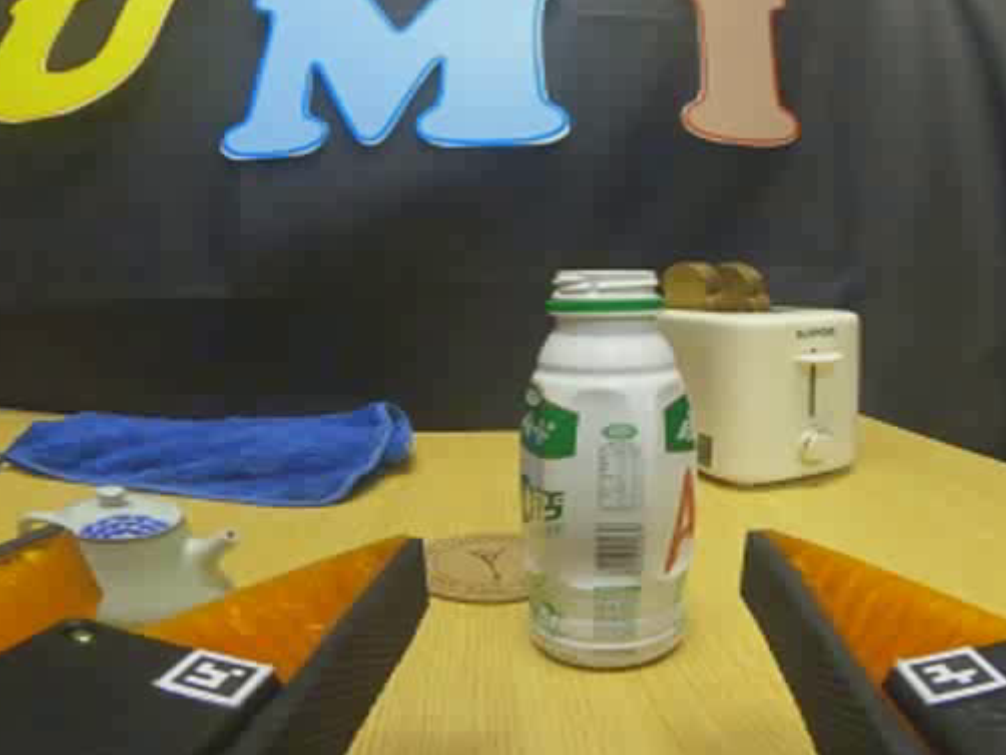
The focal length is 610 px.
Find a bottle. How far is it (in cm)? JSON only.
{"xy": [612, 425], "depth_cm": 21.1}
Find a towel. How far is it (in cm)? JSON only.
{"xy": [247, 461], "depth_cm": 44.0}
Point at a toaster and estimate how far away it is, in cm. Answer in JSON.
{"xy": [762, 361], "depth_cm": 44.1}
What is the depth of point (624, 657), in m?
0.227
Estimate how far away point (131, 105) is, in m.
0.502
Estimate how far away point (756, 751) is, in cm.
16.2
